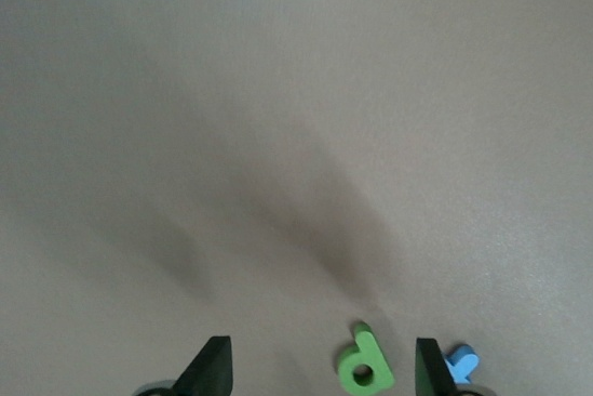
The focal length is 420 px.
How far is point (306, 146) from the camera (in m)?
0.183
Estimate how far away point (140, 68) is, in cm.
17.4
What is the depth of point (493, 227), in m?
0.193
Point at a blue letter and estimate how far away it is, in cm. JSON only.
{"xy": [462, 363], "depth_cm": 19.9}
